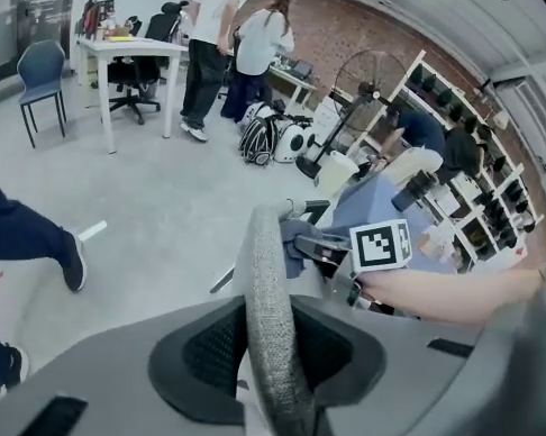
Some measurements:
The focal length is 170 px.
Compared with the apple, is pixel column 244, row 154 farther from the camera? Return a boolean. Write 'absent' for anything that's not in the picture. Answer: absent
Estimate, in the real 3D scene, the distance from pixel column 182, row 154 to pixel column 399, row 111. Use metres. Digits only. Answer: 2.05
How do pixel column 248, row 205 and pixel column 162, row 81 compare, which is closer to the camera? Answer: pixel column 248, row 205
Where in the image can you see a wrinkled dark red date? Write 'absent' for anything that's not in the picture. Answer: absent
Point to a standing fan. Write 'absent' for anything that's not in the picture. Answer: column 365, row 78
